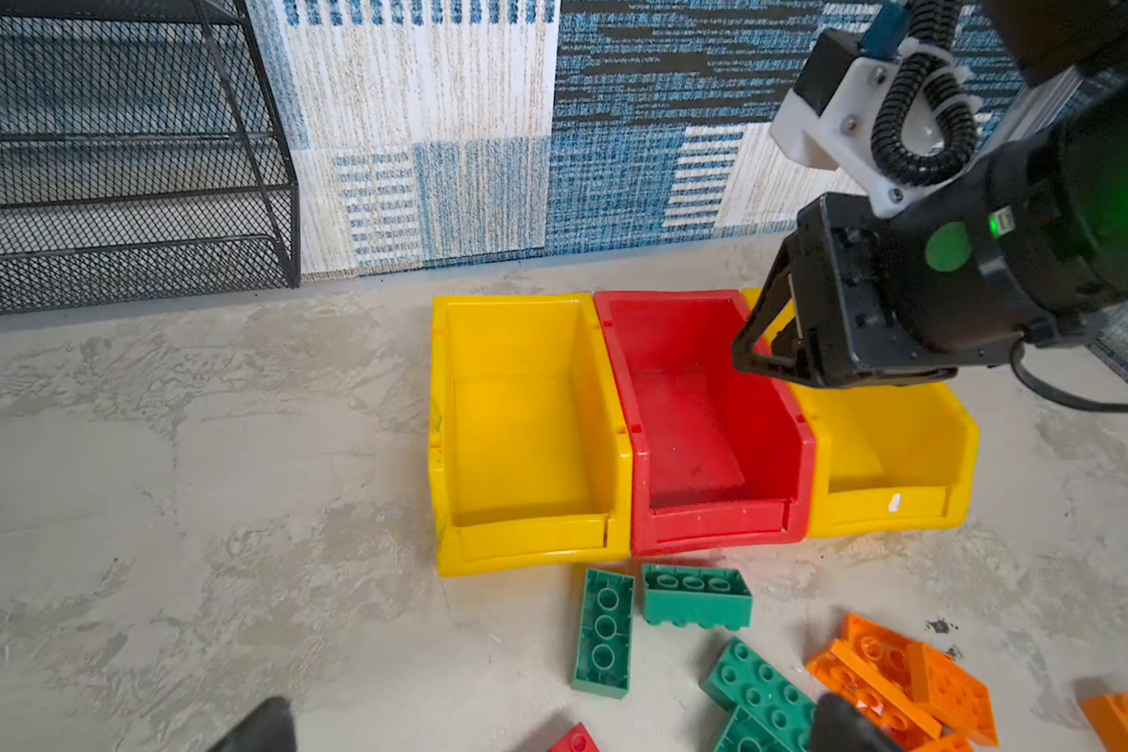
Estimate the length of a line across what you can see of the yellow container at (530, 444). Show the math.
Real size ≈ 18.1 cm
Opposite edges: (527, 296), (532, 564)
Apparent size = √((532 - 527)² + (564 - 296)²) = 268 px
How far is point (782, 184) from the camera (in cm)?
60.5
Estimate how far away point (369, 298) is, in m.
0.491
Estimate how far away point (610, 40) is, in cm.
44.7
